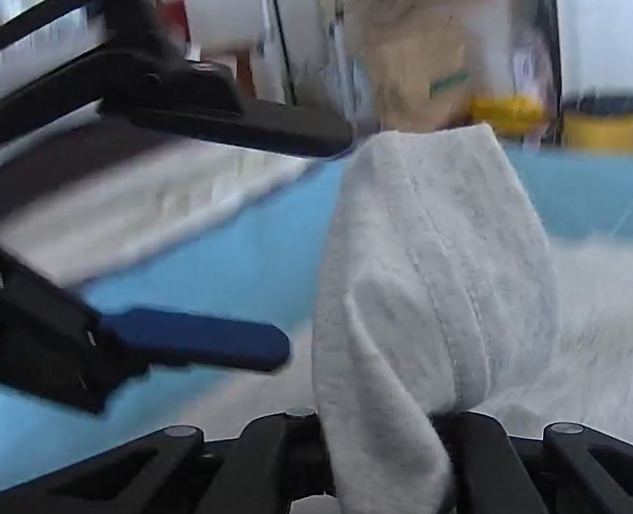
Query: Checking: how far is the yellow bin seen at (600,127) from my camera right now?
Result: The yellow bin seen at (600,127) sits about 49.0 inches away.
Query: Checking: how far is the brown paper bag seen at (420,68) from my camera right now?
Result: The brown paper bag seen at (420,68) sits about 58.0 inches away.
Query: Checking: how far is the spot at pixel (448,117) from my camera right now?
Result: The spot at pixel (448,117) sits about 61.5 inches away.
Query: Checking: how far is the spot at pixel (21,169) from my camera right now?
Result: The spot at pixel (21,169) sits about 16.0 inches away.
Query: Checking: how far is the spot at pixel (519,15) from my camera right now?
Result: The spot at pixel (519,15) sits about 63.7 inches away.
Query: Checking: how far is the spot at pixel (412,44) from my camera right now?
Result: The spot at pixel (412,44) sits about 56.8 inches away.
